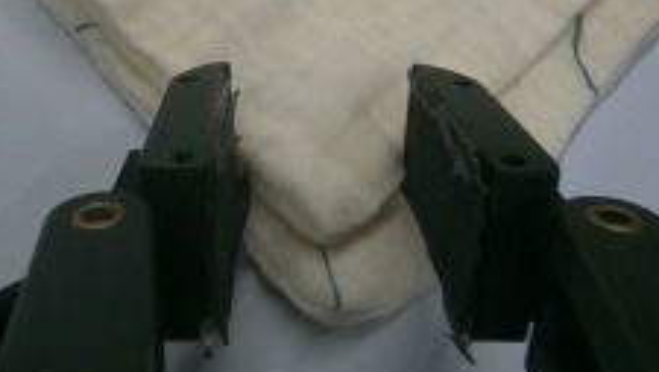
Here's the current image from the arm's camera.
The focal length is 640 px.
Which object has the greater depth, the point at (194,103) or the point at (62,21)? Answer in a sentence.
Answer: Checking the point at (194,103) against the point at (62,21), the farther from the camera turns out to be the point at (62,21).
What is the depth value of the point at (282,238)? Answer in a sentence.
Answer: In this image, the depth of the point at (282,238) is roughly 10.1 centimetres.
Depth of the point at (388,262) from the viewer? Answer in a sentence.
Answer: The point at (388,262) lies at roughly 10.4 centimetres from the camera.
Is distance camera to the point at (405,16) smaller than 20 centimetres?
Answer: yes
